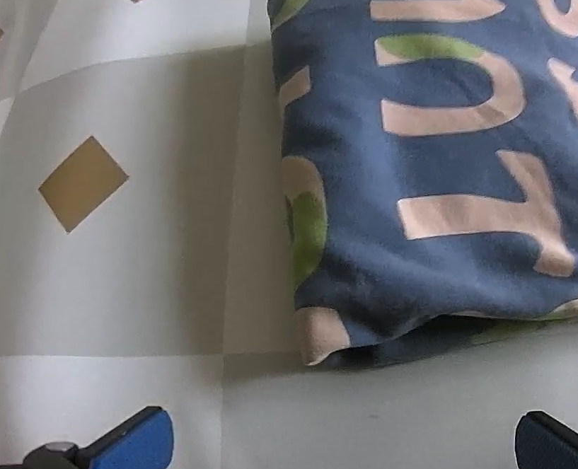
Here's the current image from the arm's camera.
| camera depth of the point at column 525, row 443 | 12.2 centimeters |
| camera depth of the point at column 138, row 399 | 20.9 centimeters |
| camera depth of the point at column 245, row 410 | 20.2 centimeters |
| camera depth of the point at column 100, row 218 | 25.6 centimeters |
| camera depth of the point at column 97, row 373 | 21.7 centimeters |
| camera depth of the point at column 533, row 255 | 19.0 centimeters |
